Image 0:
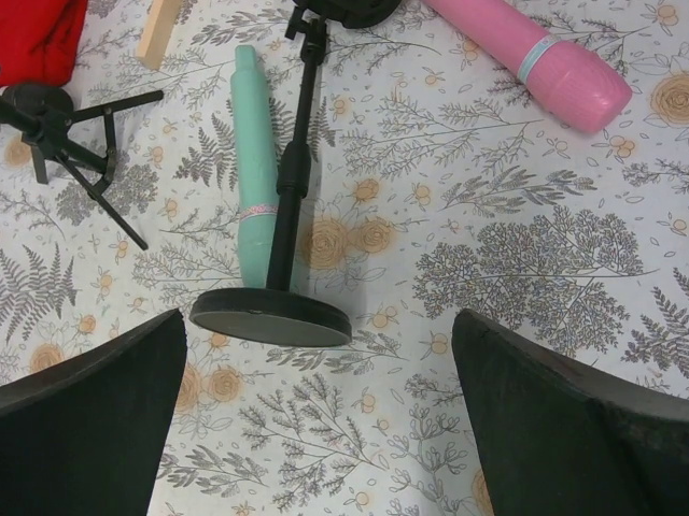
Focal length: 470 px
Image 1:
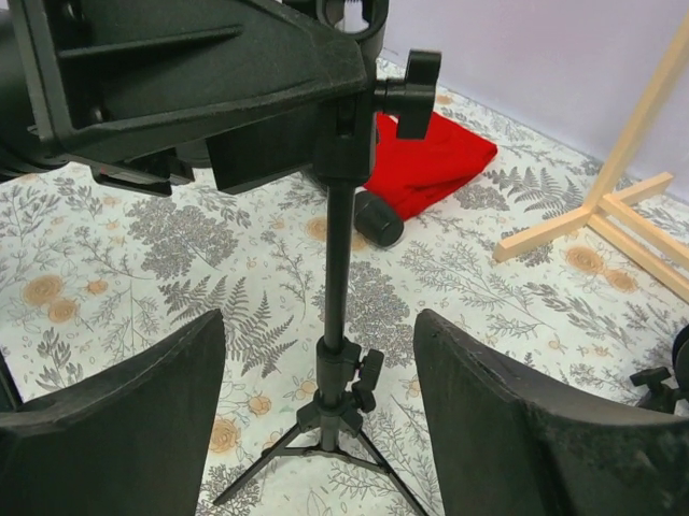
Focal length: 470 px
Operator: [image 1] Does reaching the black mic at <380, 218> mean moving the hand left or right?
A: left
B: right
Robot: B: right
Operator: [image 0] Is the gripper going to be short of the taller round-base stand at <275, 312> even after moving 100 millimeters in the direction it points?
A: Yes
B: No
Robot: B: No
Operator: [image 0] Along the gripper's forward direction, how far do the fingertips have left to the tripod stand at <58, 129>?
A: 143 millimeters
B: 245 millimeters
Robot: B: 245 millimeters
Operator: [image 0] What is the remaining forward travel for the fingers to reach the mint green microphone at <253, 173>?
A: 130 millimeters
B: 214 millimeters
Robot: B: 214 millimeters
